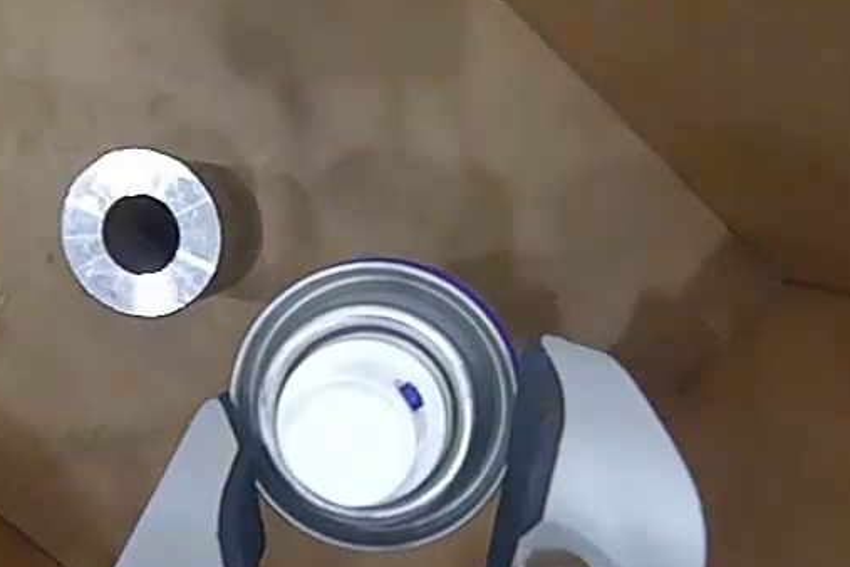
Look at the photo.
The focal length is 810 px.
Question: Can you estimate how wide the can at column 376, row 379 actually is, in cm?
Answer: It's about 3.9 centimeters across.

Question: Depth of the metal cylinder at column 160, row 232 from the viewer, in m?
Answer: Roughly 0.206 meters.

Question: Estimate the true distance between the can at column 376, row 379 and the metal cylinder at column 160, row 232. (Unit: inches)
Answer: Just about 4.8 inches.

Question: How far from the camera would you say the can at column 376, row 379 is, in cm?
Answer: Maybe 10.6 centimeters.

